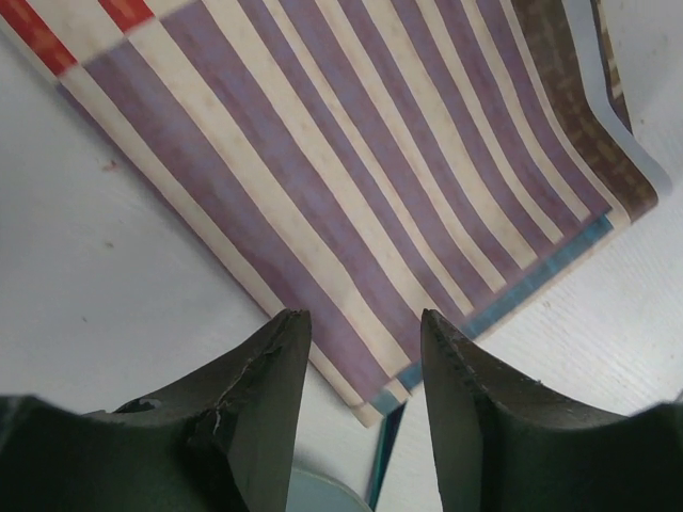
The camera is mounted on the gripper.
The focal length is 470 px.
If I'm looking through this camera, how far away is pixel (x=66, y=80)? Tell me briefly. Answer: The camera sees pixel (x=66, y=80) at a depth of 14.9 cm.
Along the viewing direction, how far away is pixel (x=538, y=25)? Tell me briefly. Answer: Relative to the camera, pixel (x=538, y=25) sits at a depth of 20.7 cm.
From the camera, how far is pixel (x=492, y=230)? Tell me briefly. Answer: Along the camera's viewing axis, pixel (x=492, y=230) is 22.2 cm out.
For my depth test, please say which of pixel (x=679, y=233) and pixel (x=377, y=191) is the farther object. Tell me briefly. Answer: Looking at pixel (x=679, y=233) and pixel (x=377, y=191), the one further back is pixel (x=679, y=233).
